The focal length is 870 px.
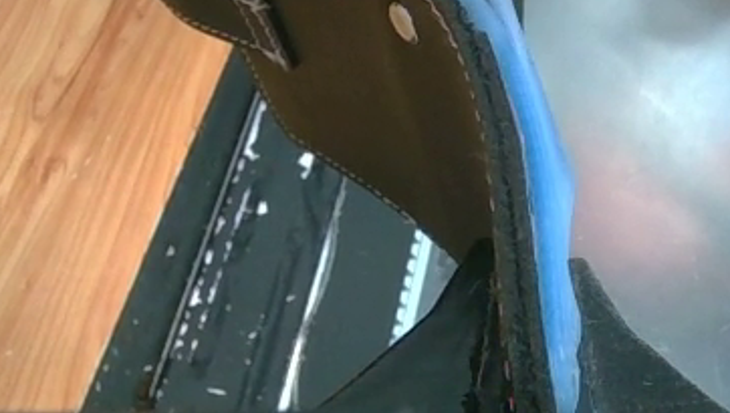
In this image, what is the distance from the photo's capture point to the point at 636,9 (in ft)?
2.388

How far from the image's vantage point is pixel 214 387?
1.579 feet

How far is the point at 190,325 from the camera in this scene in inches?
19.13

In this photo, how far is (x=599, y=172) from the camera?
64.9cm

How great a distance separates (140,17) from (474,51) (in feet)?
1.454

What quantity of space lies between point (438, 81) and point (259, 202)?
0.403 metres

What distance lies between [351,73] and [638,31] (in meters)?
0.631

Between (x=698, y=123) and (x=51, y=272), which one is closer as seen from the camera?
(x=51, y=272)

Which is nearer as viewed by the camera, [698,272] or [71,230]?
[71,230]

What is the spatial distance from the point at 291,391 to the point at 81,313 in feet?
0.372

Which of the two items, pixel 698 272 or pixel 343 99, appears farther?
pixel 698 272

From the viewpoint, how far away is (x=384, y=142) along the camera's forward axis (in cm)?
15.7

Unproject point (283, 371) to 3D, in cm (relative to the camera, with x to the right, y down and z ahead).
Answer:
(-4.1, 8.9, 49.7)

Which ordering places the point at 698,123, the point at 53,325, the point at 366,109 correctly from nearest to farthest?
1. the point at 366,109
2. the point at 53,325
3. the point at 698,123

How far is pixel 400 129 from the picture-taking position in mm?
147

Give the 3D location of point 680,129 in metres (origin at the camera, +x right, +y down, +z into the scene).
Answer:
(0.269, -0.065, 0.709)

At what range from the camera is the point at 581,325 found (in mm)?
101

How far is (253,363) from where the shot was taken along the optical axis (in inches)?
19.39

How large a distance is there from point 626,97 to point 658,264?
0.141 metres

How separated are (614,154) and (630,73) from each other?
8.5 centimetres

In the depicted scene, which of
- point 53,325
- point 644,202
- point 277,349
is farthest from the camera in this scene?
point 644,202

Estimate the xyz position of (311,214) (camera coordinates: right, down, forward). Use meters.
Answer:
(-0.029, 0.004, 0.533)

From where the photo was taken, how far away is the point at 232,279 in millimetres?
503
